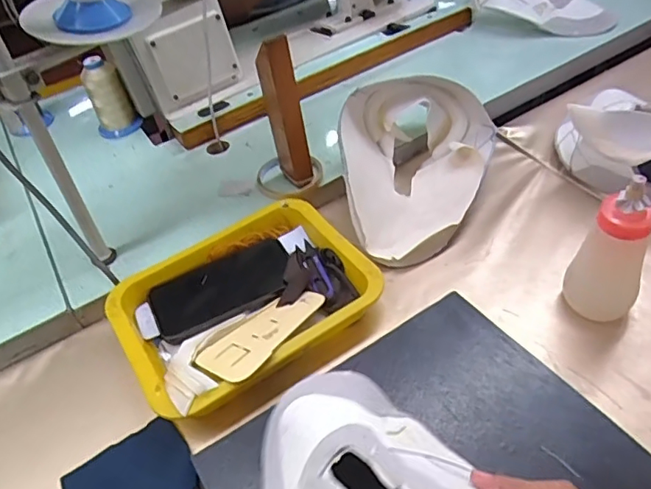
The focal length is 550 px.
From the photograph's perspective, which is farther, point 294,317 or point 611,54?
point 611,54

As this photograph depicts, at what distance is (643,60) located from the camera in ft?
2.814

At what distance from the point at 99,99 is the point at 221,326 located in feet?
1.439

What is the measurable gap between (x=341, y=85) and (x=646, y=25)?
1.678 feet

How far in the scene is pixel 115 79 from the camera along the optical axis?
2.649 feet

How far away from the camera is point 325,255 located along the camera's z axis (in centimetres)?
61.1

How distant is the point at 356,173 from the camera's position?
2.069 ft

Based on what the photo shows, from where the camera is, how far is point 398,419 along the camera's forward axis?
1.407 ft

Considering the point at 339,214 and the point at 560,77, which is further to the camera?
the point at 560,77

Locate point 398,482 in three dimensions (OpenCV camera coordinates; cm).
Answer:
(4.7, 15.1, 34.9)

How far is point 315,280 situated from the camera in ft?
1.977

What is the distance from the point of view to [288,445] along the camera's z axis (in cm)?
42.4

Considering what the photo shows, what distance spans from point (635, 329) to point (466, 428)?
0.681 feet

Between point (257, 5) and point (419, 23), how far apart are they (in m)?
0.421

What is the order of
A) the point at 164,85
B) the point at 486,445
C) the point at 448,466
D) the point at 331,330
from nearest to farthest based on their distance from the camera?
the point at 448,466 < the point at 486,445 < the point at 331,330 < the point at 164,85

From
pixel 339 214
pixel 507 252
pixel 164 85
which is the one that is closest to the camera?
pixel 507 252

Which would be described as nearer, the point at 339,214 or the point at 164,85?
the point at 339,214

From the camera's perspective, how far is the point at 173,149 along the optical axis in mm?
800

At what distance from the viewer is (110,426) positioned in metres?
0.521

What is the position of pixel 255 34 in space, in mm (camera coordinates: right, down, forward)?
(-137, -410, 1071)

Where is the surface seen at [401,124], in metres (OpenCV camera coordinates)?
(0.104, -0.163, 0.745)

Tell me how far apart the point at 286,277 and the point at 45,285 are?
27.8cm

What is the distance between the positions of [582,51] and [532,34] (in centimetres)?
8.5
